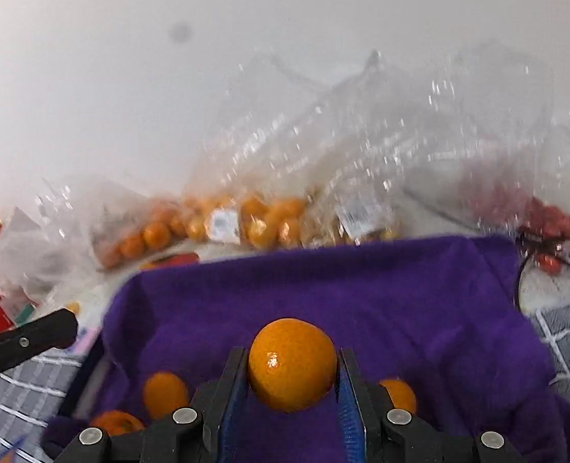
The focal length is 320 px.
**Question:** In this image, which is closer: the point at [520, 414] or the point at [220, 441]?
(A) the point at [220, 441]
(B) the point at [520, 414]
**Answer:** (A) the point at [220, 441]

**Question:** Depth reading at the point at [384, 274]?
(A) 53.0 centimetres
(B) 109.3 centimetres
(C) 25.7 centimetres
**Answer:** (C) 25.7 centimetres

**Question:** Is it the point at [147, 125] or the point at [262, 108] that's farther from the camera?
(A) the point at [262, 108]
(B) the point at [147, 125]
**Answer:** (B) the point at [147, 125]

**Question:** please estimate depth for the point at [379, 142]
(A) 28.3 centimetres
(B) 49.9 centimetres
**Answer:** (A) 28.3 centimetres

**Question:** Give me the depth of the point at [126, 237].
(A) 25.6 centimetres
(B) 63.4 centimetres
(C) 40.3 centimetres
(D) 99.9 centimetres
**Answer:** (C) 40.3 centimetres

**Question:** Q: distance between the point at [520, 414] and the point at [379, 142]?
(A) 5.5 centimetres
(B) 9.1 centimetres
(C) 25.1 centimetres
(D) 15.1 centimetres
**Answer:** (C) 25.1 centimetres

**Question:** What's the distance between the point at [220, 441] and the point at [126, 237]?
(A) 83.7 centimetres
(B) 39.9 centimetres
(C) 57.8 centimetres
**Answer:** (B) 39.9 centimetres

